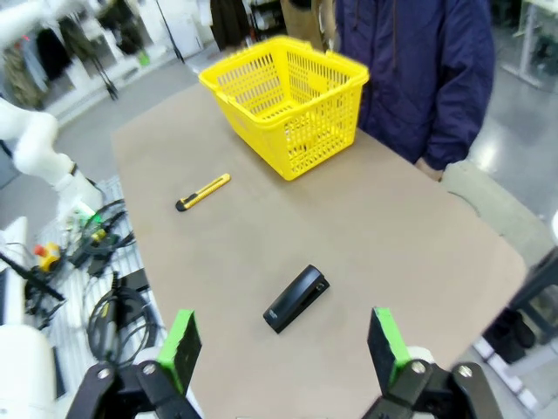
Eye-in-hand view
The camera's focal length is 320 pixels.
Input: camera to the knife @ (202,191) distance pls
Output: 71.3 centimeters
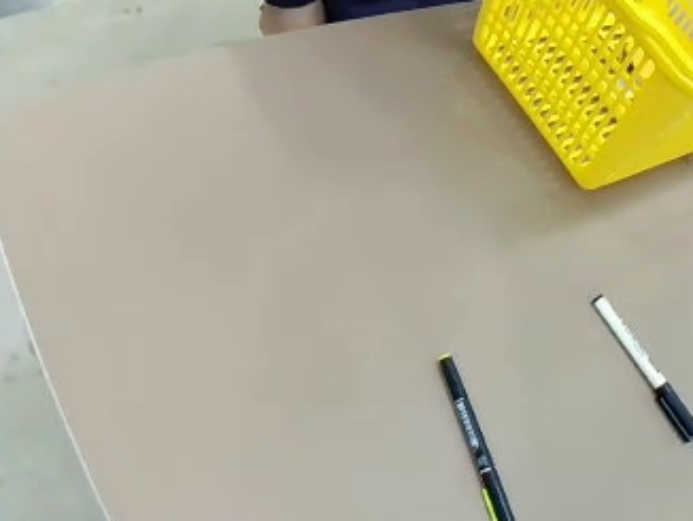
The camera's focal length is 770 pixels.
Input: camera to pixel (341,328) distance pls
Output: 52.9 centimeters
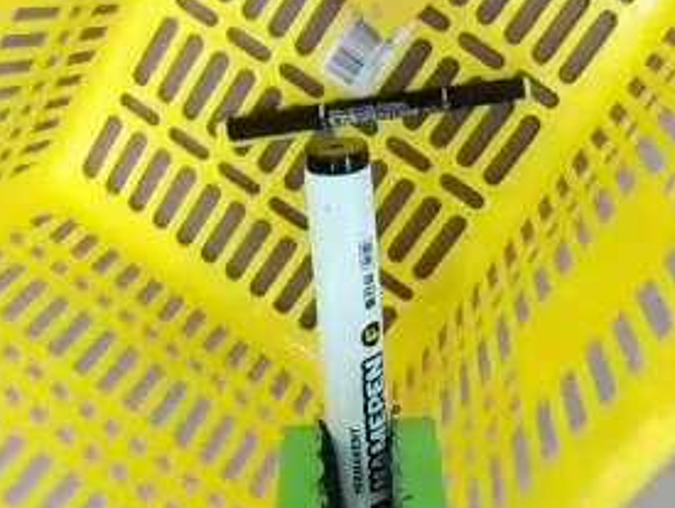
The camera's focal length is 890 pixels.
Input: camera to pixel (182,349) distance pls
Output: 38.1 centimeters
